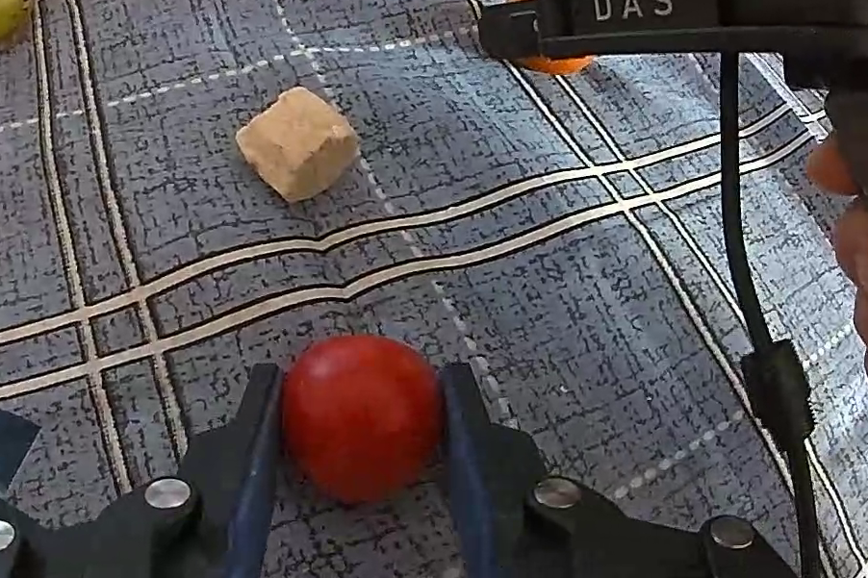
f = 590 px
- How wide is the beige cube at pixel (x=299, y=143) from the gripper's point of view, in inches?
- 1.0in
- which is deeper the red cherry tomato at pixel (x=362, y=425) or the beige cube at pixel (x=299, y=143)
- the beige cube
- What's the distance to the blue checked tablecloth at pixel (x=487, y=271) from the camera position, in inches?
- 6.0in
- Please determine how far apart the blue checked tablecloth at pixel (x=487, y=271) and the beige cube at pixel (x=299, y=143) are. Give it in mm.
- 58mm
